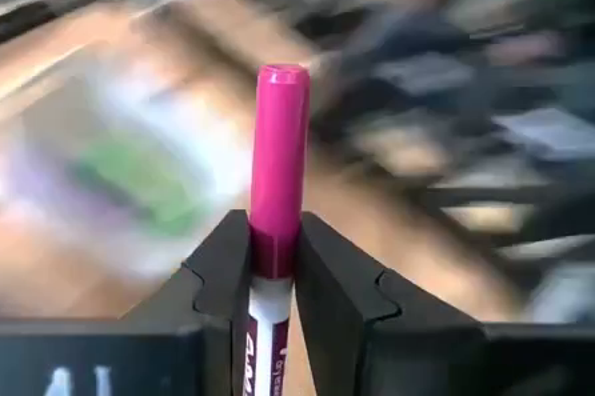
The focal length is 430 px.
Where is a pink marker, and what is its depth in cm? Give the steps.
Location: (283, 78)
Endpoints: (251, 229), (297, 232)
Span in the image = sqrt((297 - 251)^2 + (232 - 229)^2) = 46 px
Physical span ≈ 1.0 cm
Distance = focal length * physical span / span in the image = 430 * 1.0 / 46 = 9.3 cm
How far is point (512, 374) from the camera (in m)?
0.04
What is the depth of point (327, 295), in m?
0.08
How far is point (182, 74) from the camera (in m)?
0.58
